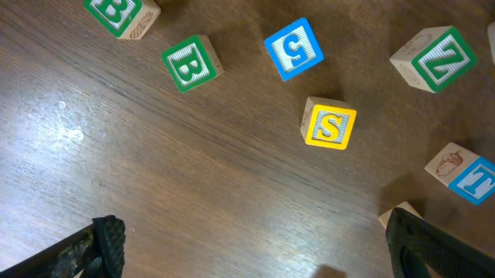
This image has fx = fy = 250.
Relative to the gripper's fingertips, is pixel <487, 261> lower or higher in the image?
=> Pixel <487, 261> is lower in the image.
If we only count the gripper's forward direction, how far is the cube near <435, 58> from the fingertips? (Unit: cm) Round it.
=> The cube near <435, 58> is 9 cm ahead.
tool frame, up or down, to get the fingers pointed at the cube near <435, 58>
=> Move up.
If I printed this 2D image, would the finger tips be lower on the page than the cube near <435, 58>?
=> Yes.
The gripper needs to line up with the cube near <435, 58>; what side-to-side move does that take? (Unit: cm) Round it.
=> My estimate is 12 cm to the right.
